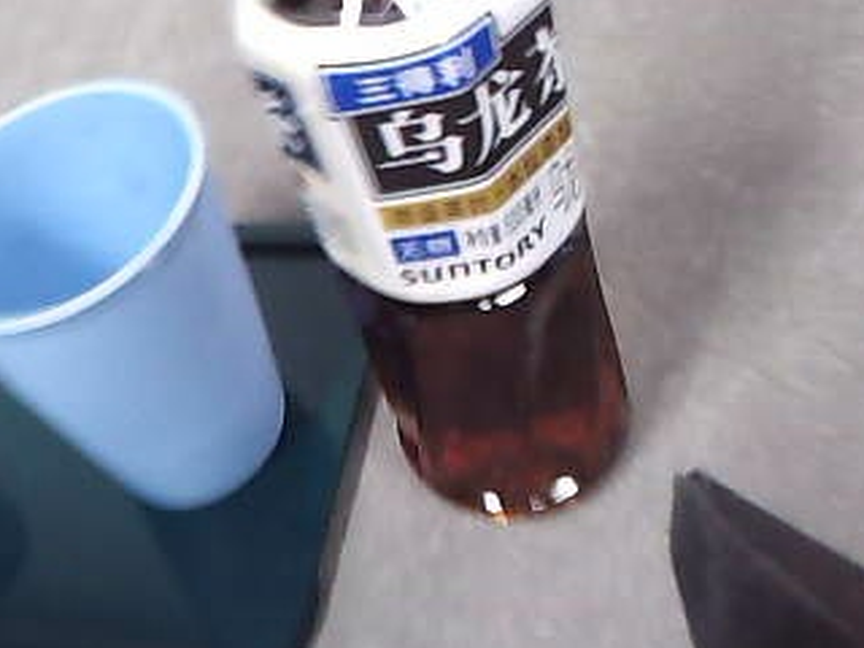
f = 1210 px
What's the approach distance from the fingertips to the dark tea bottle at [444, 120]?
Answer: 11.5 cm ahead.
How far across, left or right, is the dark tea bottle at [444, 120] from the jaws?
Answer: It comes to 3.1 cm right.
